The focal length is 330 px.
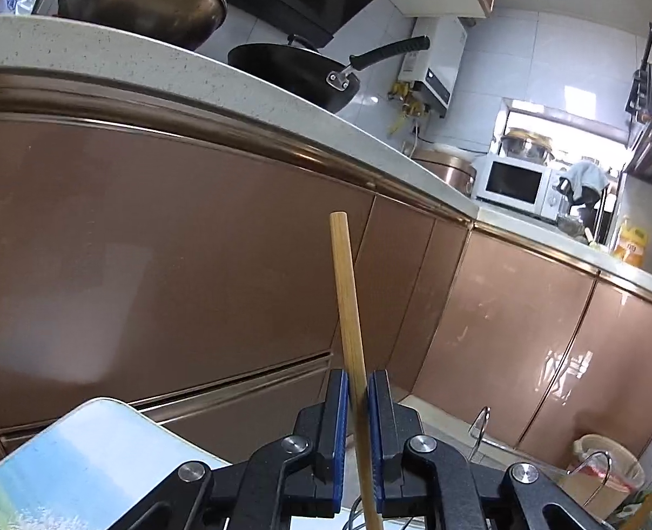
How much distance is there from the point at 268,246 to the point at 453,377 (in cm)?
91.7

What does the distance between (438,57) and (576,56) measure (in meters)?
0.792

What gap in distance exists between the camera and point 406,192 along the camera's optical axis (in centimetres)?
62.3

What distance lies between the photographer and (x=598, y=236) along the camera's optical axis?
1.073m

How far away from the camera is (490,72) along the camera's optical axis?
1.413 m

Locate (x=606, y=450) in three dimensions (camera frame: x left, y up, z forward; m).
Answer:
(-0.850, -0.556, 0.617)

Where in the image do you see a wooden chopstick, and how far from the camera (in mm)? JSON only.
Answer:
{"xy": [351, 334], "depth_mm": 125}

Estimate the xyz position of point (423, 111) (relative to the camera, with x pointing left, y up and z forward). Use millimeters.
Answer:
(-467, 781, 1490)

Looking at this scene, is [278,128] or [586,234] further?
[586,234]

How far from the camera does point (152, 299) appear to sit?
31.7cm

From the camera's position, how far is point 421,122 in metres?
1.596

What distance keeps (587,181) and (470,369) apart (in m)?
0.877

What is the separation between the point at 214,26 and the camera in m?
0.441

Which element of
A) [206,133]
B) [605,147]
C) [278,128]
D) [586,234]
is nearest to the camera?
[206,133]

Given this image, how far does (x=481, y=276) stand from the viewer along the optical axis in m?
0.996

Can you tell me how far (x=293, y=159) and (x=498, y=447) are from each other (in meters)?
1.133

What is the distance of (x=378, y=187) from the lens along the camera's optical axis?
21.74 inches

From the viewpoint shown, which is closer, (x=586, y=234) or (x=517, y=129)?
(x=586, y=234)
